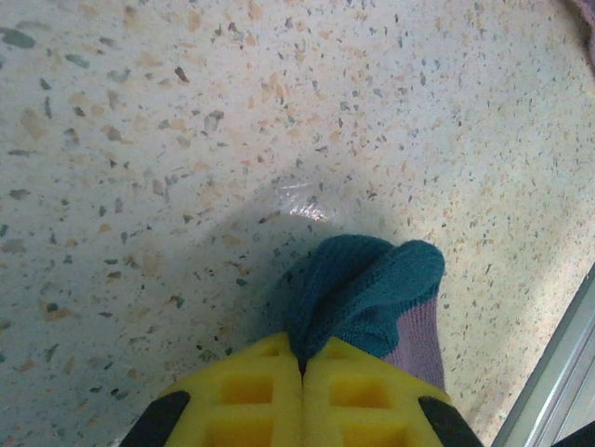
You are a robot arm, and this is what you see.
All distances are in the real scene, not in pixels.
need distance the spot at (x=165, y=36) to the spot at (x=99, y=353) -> Estimated: 2.8 inches.
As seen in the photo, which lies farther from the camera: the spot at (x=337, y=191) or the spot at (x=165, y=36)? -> That would be the spot at (x=337, y=191).
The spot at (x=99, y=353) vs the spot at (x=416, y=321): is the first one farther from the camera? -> no
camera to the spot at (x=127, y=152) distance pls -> I'd say 3.0 inches.
